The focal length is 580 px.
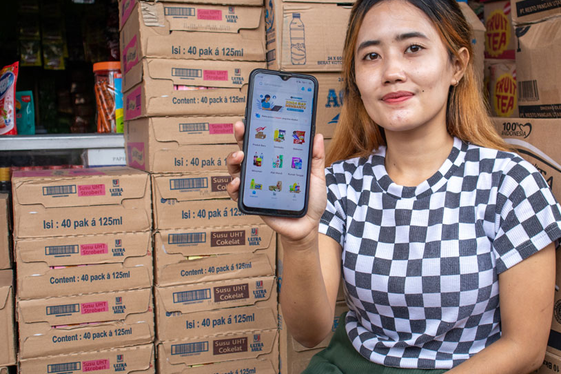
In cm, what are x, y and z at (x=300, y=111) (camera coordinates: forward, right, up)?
(101, 4, 13)

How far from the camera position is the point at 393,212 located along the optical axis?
113cm

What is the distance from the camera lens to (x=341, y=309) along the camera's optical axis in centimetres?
166

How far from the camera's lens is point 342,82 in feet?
4.81

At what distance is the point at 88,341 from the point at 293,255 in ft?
3.12

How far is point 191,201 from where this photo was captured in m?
1.76

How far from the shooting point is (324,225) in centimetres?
119

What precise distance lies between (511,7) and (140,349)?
4.50ft

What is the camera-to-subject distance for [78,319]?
169 cm

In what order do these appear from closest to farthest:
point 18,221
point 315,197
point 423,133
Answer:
point 315,197, point 423,133, point 18,221

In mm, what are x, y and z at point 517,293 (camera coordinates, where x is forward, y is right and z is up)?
(986, 418, -189)

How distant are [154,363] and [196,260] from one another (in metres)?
0.33

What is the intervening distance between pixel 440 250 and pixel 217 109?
931 millimetres

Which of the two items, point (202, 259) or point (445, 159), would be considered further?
point (202, 259)

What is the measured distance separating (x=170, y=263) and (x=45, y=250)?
333 mm

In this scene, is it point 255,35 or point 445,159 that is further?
point 255,35

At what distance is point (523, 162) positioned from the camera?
1.06 meters

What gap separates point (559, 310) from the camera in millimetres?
1109

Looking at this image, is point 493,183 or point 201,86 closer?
point 493,183

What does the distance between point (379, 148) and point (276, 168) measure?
407 millimetres

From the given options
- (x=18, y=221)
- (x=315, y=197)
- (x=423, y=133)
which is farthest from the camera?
(x=18, y=221)

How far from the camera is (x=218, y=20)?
5.76 ft

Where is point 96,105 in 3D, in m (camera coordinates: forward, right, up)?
(2.73, -0.83, 0.37)
